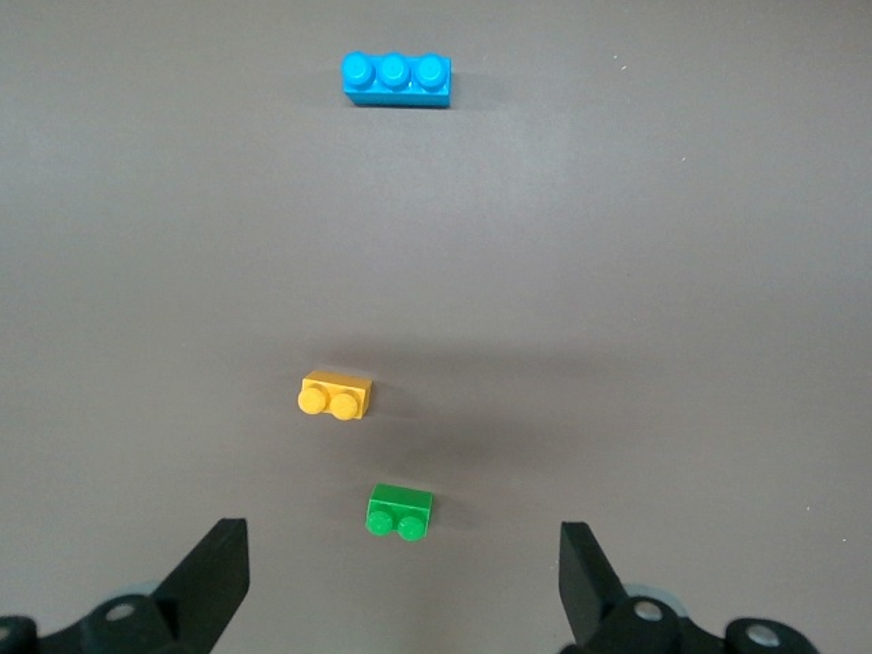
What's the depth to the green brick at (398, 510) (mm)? ~529 mm
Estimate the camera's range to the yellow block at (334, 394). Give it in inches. ~20.1 in
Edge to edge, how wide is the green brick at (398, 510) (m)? ~0.063 m
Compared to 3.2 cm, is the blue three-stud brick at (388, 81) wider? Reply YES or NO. YES
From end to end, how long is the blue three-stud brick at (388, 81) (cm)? ~9.2 cm
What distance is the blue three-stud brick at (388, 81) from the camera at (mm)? ~453 mm
